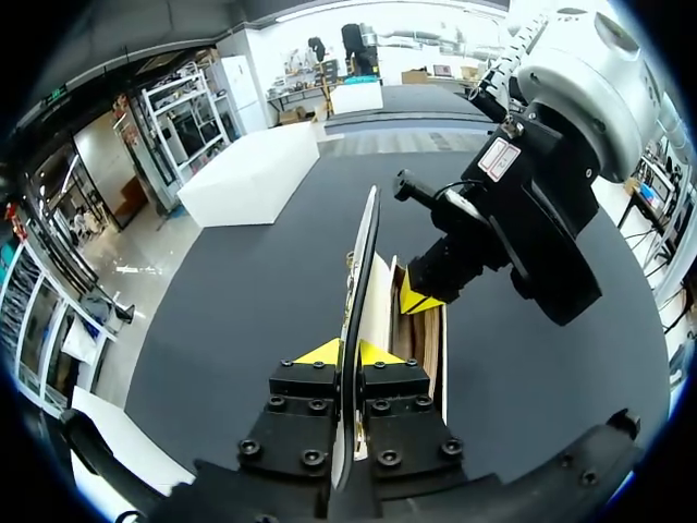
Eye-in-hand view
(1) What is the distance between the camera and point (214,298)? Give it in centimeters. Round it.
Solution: The camera is 42 centimeters from point (214,298).
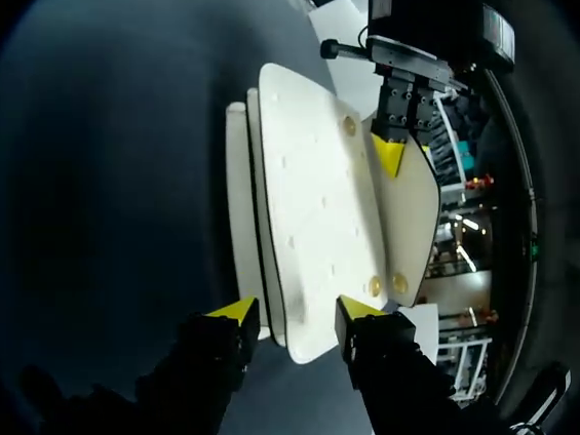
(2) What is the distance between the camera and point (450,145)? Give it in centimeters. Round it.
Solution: The camera is 188 centimeters from point (450,145).
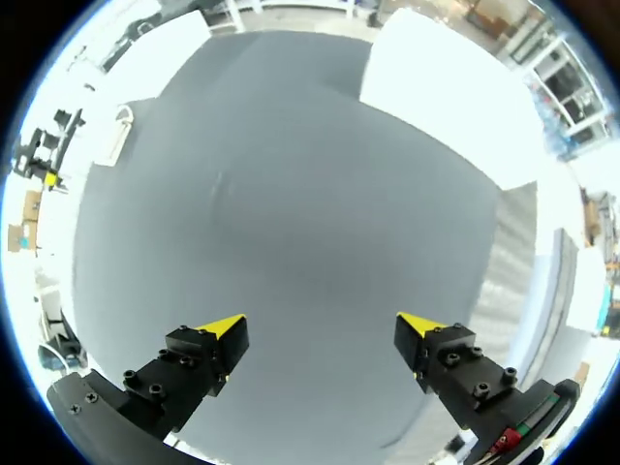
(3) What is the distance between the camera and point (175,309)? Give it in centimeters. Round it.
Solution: The camera is 31 centimeters from point (175,309).
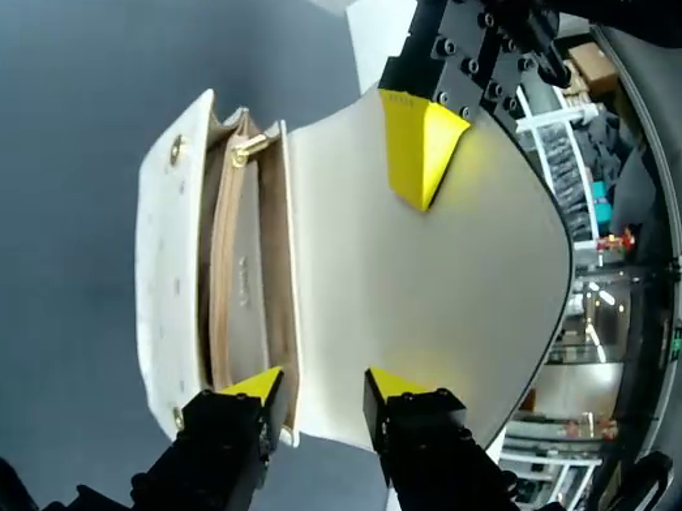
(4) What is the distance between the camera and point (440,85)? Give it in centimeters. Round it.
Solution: The camera is 7 centimeters from point (440,85).
